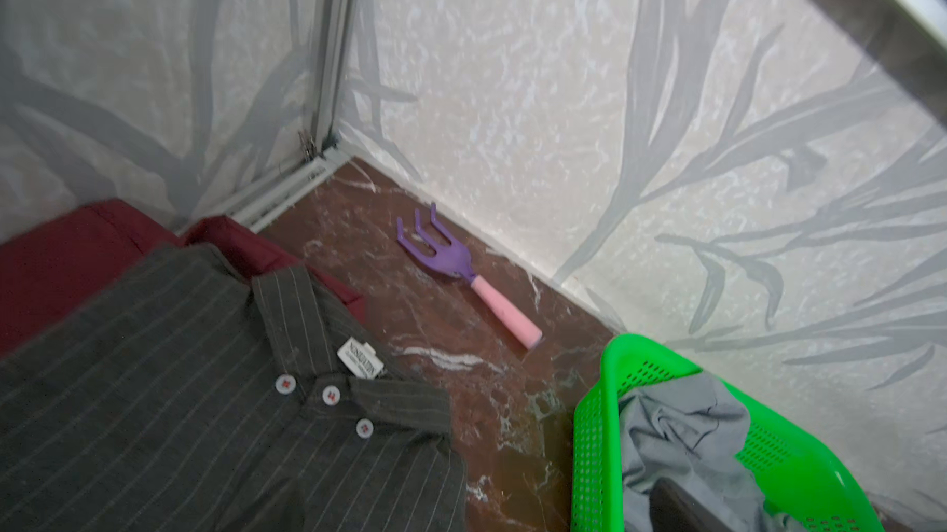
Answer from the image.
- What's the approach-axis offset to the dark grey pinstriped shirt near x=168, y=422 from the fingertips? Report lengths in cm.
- 7.7 cm ahead.
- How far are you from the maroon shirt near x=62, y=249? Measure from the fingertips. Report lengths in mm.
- About 330 mm straight-line.
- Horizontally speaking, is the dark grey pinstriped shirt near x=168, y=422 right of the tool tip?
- no
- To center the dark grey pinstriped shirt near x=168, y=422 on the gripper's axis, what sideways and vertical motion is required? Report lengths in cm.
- Shift 16.0 cm left and 4.7 cm down.
